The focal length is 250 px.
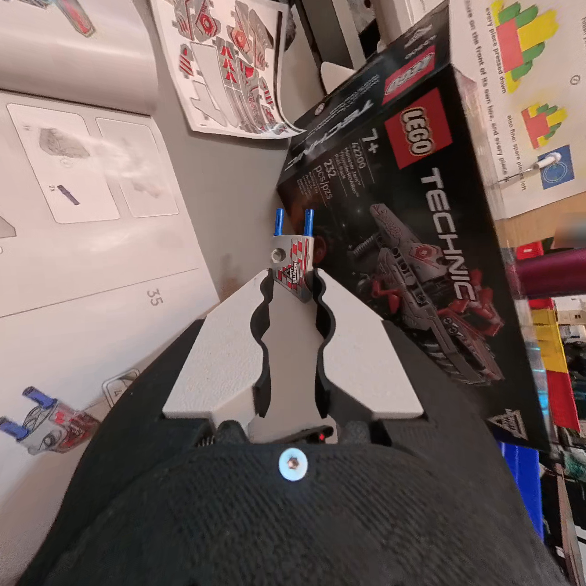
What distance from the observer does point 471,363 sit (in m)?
0.18

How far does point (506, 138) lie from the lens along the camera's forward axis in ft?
0.74

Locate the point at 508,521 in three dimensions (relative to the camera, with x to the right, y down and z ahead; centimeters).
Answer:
(4.0, 4.2, 4.5)

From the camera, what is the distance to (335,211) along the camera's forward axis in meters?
0.20

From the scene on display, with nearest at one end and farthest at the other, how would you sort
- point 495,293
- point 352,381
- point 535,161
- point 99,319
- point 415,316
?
1. point 352,381
2. point 99,319
3. point 495,293
4. point 415,316
5. point 535,161

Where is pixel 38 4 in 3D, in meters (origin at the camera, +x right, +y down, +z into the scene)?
(-0.108, -0.123, 0.105)

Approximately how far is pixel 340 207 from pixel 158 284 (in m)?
0.14

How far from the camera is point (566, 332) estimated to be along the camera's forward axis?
1612 mm

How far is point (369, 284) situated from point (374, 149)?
0.10 m

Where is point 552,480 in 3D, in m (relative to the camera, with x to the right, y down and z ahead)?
(2.339, 1.693, 2.216)

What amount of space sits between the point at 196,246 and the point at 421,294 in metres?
0.17

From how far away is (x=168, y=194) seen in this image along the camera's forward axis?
155 mm

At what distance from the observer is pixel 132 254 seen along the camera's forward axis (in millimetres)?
137

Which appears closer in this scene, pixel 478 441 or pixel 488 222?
pixel 478 441

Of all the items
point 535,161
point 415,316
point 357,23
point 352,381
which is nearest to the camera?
point 352,381

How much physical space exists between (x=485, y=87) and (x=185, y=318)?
0.32 meters

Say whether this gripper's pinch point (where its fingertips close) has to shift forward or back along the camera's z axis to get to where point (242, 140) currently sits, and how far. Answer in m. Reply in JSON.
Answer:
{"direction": "forward", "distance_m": 0.052}

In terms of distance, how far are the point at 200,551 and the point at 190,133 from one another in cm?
21.1

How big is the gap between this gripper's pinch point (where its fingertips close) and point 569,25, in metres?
0.30

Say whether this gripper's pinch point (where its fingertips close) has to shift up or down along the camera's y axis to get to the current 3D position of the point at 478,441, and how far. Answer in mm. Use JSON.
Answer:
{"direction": "down", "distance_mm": 49}

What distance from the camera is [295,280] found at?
13.7 cm

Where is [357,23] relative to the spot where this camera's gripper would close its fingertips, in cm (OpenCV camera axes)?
(50.7, -210.2, 177.9)

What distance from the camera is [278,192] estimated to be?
22.4 centimetres

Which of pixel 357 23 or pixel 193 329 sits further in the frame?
pixel 357 23

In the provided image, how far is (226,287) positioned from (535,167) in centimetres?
28.7

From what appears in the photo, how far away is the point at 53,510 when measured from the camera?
0.10 m

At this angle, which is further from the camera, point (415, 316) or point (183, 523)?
point (415, 316)
